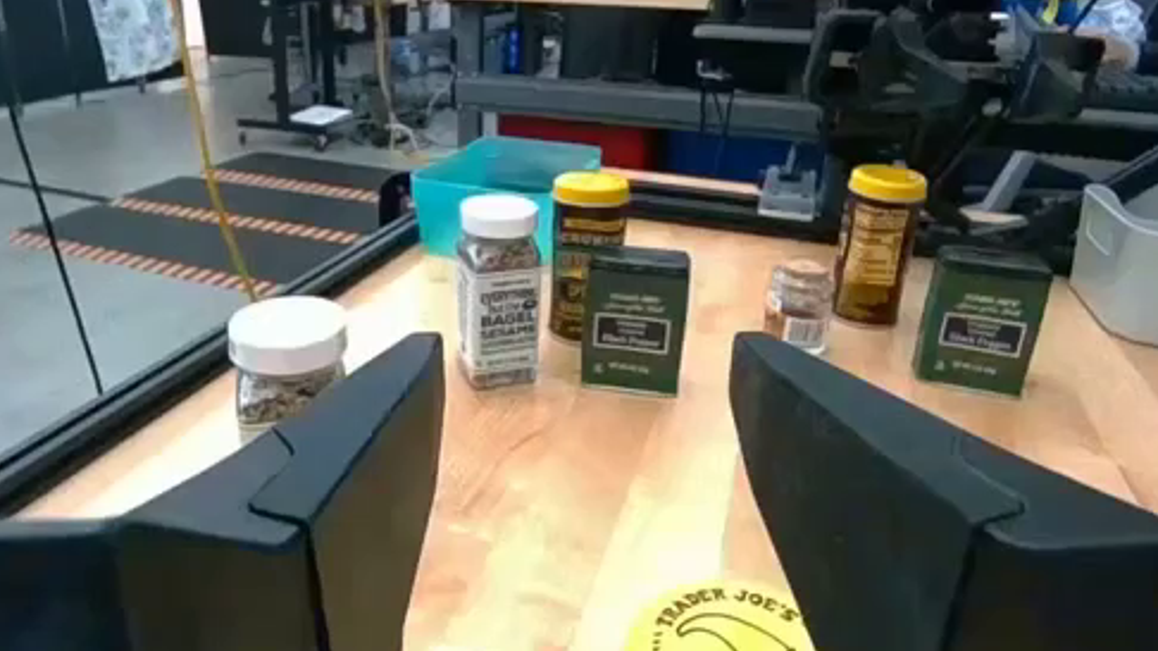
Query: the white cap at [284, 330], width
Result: 4.2 cm
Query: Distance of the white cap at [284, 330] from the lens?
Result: 29.6 cm
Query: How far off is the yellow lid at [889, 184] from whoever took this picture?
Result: 53.0 cm
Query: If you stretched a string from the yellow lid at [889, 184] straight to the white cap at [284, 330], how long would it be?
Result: 42.5 cm
